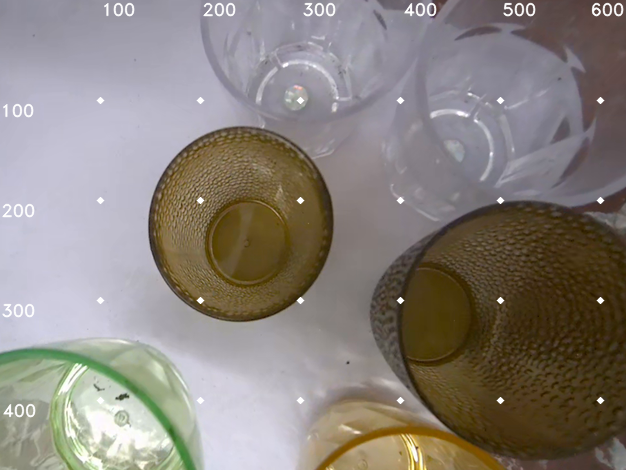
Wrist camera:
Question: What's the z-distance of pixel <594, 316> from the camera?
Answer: 0.186 m

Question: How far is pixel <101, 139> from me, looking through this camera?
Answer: 0.249 m

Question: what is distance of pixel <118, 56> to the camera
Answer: 0.256 m

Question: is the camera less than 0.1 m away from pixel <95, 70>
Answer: no

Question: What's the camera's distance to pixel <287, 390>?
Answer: 0.245 m

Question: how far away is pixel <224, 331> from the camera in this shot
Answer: 0.245 m

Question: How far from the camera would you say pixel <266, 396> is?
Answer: 0.243 m

